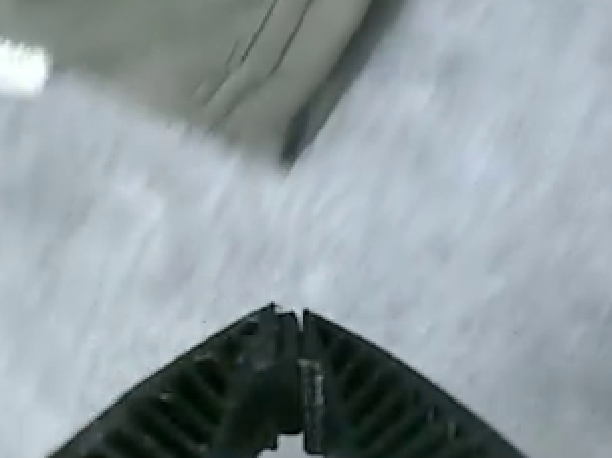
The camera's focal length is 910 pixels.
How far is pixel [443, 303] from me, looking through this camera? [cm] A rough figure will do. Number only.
24
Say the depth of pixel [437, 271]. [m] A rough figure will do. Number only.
0.24
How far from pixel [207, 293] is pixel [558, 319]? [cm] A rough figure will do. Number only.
9
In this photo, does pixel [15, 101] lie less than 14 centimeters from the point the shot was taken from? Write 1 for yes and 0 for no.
0
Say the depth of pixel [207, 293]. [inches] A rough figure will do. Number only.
10
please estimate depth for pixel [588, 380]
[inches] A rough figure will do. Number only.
10
